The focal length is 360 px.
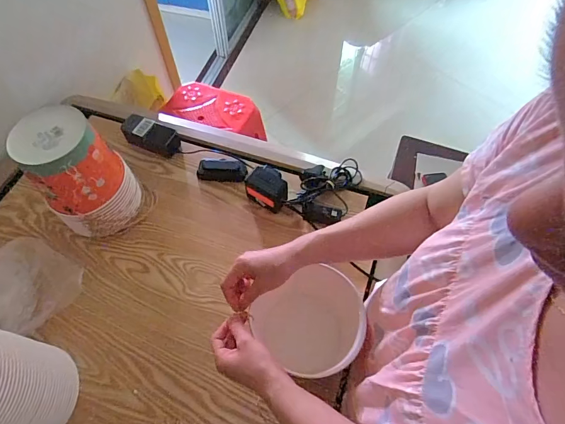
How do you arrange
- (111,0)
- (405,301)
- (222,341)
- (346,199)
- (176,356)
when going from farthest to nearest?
1. (111,0)
2. (346,199)
3. (176,356)
4. (222,341)
5. (405,301)

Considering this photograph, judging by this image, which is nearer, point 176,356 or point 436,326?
point 436,326

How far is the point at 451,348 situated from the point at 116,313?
557 mm

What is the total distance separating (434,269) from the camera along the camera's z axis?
0.357 m

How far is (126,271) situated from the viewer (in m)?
0.676

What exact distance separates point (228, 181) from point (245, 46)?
2078 mm

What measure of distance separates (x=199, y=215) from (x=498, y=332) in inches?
22.99

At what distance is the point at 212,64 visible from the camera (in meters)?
2.163

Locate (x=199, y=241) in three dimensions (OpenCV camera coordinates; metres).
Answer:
(-0.168, 0.059, 0.710)

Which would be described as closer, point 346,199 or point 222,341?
point 222,341

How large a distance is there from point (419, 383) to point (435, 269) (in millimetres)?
104

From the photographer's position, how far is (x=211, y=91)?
1154mm

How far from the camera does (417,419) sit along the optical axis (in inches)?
12.00

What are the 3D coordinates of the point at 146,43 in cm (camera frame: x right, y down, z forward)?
(-59.5, -73.4, 152.2)

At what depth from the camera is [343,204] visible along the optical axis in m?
0.728

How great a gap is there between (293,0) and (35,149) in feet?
7.315

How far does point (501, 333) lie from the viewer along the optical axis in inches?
10.45

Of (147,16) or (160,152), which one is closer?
(160,152)

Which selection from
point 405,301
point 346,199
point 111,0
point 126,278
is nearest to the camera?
point 405,301

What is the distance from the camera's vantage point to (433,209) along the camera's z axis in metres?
0.471

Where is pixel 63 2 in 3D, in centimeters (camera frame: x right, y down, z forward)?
(-81.0, -77.1, 126.7)

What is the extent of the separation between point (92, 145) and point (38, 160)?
0.279 ft

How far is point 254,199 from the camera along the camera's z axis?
74.8 cm
